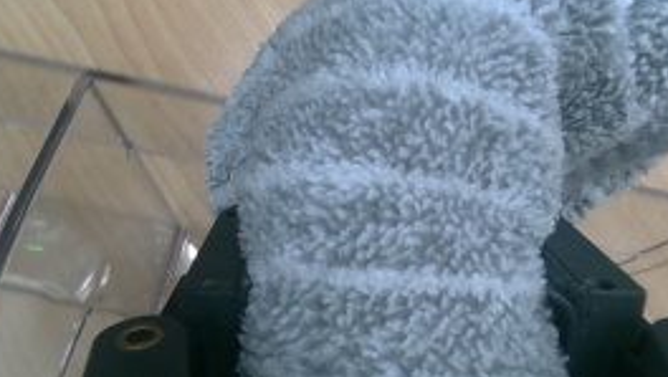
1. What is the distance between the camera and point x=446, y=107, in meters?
0.074 m
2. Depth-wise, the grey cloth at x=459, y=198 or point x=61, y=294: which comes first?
the grey cloth at x=459, y=198
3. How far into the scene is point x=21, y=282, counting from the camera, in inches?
9.1 in
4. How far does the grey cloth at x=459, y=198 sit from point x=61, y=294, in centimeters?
21.0 cm
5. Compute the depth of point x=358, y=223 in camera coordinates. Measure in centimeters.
7.1 cm
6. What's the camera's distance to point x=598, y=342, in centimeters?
7.2 cm
